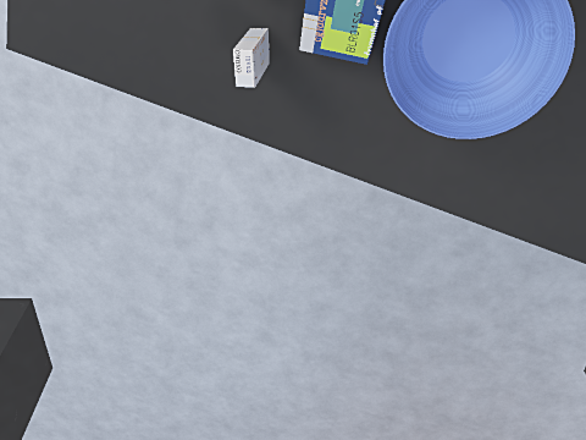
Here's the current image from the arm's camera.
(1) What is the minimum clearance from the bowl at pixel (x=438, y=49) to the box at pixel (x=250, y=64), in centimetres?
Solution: 10 cm
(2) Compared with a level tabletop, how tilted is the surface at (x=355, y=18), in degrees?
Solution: 27 deg
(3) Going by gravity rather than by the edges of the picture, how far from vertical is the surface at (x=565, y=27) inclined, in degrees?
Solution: 18 deg
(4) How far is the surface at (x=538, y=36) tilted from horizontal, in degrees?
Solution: 50 deg
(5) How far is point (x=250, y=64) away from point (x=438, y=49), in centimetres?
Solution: 16 cm
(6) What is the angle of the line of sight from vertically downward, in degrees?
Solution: 34 deg
